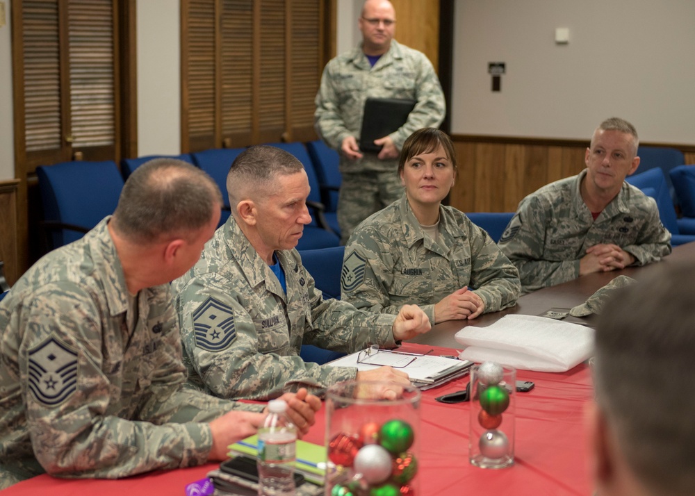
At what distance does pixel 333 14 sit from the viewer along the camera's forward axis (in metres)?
7.03

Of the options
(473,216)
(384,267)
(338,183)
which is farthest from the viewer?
(338,183)

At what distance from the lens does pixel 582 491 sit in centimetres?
151

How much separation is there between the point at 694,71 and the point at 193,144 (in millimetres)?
3865

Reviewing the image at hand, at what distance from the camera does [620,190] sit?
374cm

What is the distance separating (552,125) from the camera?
24.4ft

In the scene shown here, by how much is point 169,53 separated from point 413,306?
3940 mm

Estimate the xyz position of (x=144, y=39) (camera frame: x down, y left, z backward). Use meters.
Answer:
(-1.33, 1.29, -5.59)

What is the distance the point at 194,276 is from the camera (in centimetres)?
212

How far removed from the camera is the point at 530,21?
24.3 ft

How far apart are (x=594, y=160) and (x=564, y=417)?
2011mm

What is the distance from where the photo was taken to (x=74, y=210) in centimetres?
482

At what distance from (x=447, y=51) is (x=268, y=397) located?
6.28 m

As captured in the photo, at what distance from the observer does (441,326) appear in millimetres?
2637

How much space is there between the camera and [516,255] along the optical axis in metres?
3.65

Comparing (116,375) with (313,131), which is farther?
(313,131)

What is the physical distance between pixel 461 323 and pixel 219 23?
4.08 meters

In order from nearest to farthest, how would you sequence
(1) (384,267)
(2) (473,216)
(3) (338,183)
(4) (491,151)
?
(1) (384,267)
(2) (473,216)
(3) (338,183)
(4) (491,151)

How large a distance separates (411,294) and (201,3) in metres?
3.69

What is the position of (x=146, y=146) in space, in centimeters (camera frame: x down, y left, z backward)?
(-65, 130, -570)

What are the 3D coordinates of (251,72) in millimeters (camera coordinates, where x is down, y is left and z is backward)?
(-1286, 705, -6453)

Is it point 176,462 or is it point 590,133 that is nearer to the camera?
point 176,462

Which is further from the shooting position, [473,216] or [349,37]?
[349,37]
